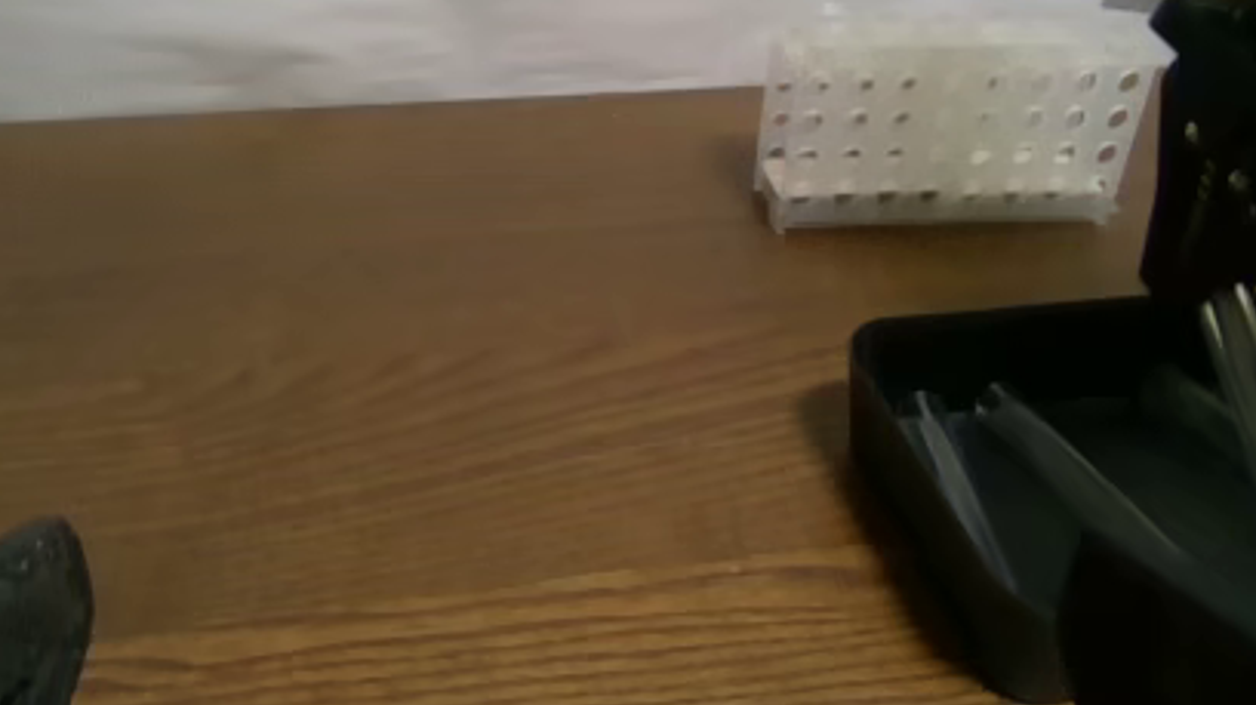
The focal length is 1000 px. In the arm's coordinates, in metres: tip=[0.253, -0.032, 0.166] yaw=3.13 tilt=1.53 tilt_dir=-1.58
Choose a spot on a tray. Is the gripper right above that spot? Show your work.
Tray: at (958, 561)
Spot straight below the gripper: below the image
Gap right in the image ≈ 0.108 m
Gap up in the image ≈ 0.136 m
Image right, in the arm's axes = (cos(yaw), sin(yaw)) = (cos(3.13), sin(3.13)) = (-1.000, 0.012)
Image up, in the arm's axes = (-sin(yaw), cos(yaw)) = (-0.012, -1.000)
Move = gap right × image right + gap up × image up = 0.108 × (-1.000, 0.012) + 0.136 × (-0.012, -1.000) = (-0.110, -0.135) m
Goal = tip + move = (0.253, -0.032) + (-0.110, -0.135) = (0.143, -0.167) m
Distance to move = √((-0.110)² + (-0.135)²) = 0.174 m
Lined up (within 0.02 m)? 0.174 ≥ 0.02, so no
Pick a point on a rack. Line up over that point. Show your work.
Rack: at (958, 124)
Spot straight below the gripper: below the image
Gap right in the image ≈ 0.179 m
Gap up in the image ≈ 0.383 m
Image right, in the arm's axes = (cos(yaw), sin(yaw)) = (cos(3.13), sin(3.13)) = (-1.000, 0.012)
Image up, in the arm's axes = (-sin(yaw), cos(yaw)) = (-0.012, -1.000)
Move = gap right × image right + gap up × image up = 0.179 × (-1.000, 0.012) + 0.383 × (-0.012, -1.000) = (-0.184, -0.381) m
Goal = tip + move = (0.253, -0.032) + (-0.184, -0.381) = (0.069, -0.413) m
Distance to move = √((-0.184)² + (-0.381)²) = 0.423 m
Lined up before the move (within 0.02 m)? 0.423 ≥ 0.02, so no
